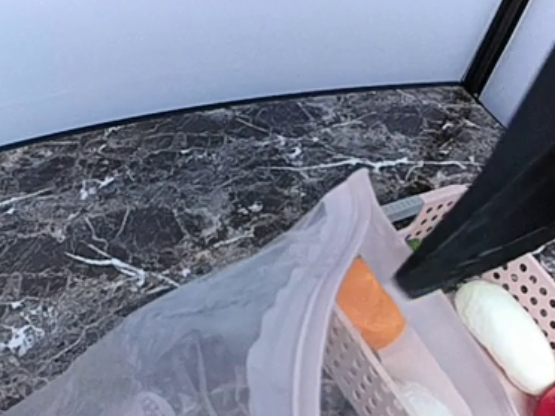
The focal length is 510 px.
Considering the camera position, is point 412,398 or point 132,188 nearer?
point 412,398

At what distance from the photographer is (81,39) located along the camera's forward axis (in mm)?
515

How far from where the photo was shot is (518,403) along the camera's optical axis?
40.2cm

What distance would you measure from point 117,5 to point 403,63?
1.468 ft

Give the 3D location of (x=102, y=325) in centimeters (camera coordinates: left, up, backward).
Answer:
(14.7, -9.4, -40.2)

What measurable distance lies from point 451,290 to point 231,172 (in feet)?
0.858

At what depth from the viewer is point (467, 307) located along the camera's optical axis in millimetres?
438

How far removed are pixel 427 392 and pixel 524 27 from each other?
26.22 inches

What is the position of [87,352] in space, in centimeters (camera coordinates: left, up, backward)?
(14.5, -10.5, -35.7)

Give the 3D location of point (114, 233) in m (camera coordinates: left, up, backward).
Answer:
(0.156, -0.022, -0.472)

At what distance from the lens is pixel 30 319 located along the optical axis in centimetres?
39.3

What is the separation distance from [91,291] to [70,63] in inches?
10.44

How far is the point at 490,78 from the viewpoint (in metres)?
0.842

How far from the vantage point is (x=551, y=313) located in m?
0.413

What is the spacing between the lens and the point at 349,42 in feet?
2.266

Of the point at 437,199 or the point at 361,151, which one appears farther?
the point at 361,151

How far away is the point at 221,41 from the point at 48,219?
11.57 inches

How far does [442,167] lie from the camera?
2.084 ft

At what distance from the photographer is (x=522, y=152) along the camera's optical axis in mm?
107

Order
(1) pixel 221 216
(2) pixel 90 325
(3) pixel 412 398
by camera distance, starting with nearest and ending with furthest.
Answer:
(3) pixel 412 398, (2) pixel 90 325, (1) pixel 221 216

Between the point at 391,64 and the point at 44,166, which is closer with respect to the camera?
the point at 44,166

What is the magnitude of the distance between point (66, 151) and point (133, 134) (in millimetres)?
80

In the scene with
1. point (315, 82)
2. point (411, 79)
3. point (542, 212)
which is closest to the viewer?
point (542, 212)
